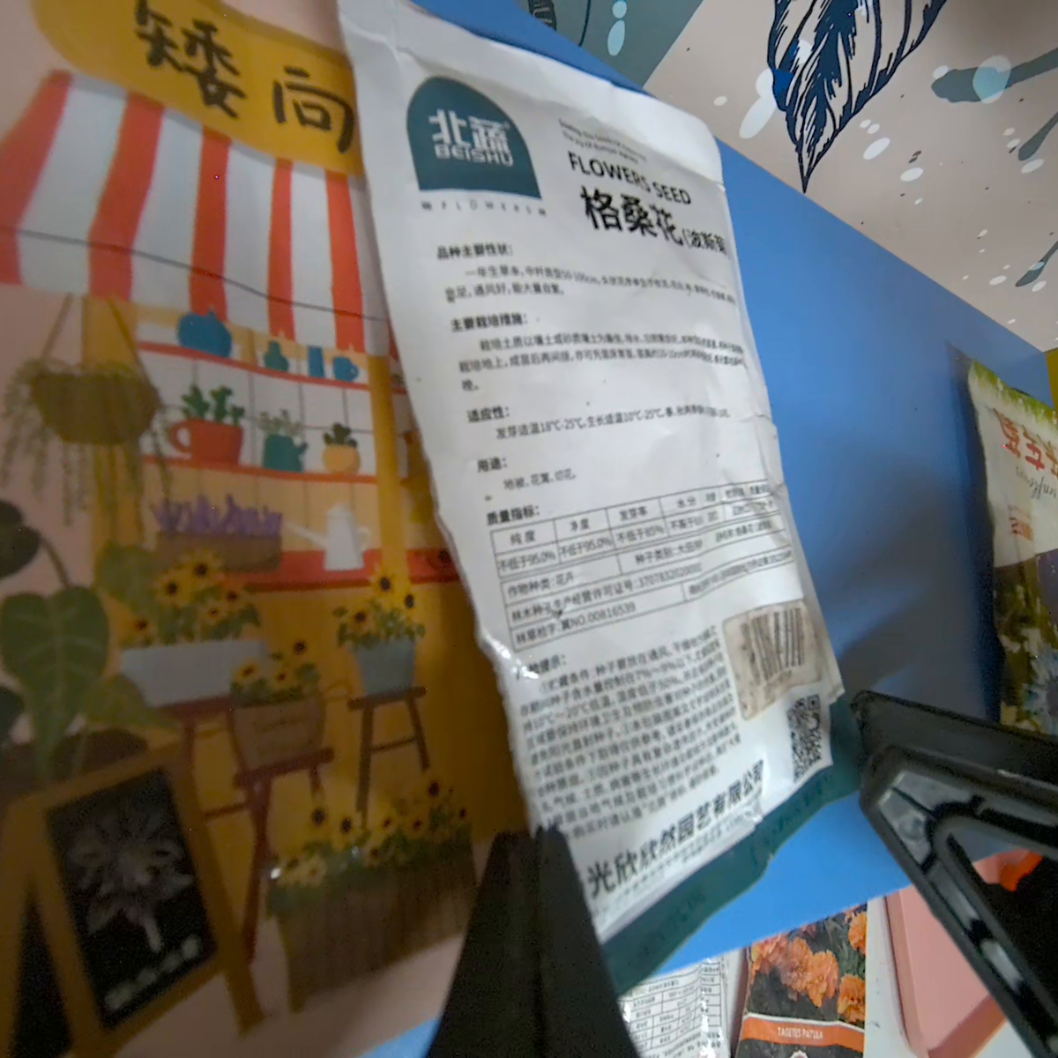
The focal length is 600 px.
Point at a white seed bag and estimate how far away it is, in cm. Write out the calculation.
Pixel: (555, 236)
Opposite edges: (511, 47), (699, 865)
Size in the image = sqrt((699 - 511)^2 + (865 - 47)^2) = 839 px
Actual size: about 16.2 cm
Depth = focal length * actual size / size in the image = 600 * 16.2 / 839 = 11.6 cm
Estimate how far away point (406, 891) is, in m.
0.092
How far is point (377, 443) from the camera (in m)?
0.100
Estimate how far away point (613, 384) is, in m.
0.121
